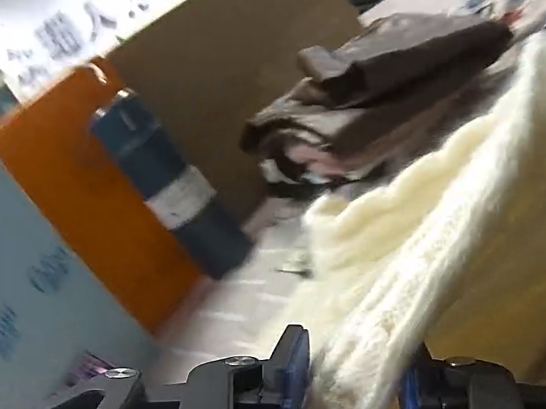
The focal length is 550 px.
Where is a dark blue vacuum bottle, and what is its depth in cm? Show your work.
Location: (171, 187)
Edges: (147, 204), (193, 166)
Apparent size = sqrt((193 - 147)**2 + (204 - 166)**2) = 60 px
Actual size ~ 6.0 cm
Distance from the camera = focal length * actual size / apparent size = 550 * 6.0 / 60 = 55.0 cm
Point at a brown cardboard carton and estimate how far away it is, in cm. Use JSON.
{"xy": [216, 58], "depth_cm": 67.5}
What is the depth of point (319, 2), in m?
0.79
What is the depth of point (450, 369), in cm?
10.4
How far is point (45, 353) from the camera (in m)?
0.39
